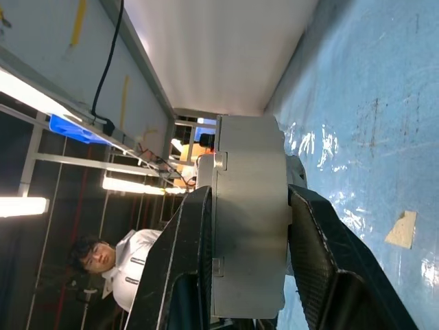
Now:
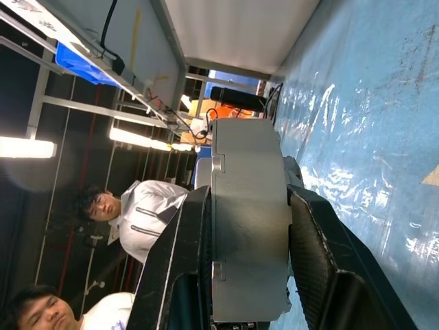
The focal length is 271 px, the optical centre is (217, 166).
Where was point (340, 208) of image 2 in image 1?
hidden
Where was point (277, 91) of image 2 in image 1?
hidden
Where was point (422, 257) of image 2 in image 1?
hidden
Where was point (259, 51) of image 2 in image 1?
[242, 100]
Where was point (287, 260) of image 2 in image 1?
on the gripper
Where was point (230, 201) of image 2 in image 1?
moved
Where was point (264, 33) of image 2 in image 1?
[244, 85]
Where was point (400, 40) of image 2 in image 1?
[356, 105]
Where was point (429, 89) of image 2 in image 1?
[383, 153]
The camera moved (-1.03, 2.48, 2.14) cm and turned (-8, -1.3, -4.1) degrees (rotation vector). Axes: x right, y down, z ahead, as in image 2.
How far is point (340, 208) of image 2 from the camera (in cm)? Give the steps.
In image 1: hidden, so can't triangulate
Depth ≈ 27.7 cm
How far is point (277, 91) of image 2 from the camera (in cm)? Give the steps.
In image 1: hidden, so can't triangulate
Depth ≈ 89.4 cm
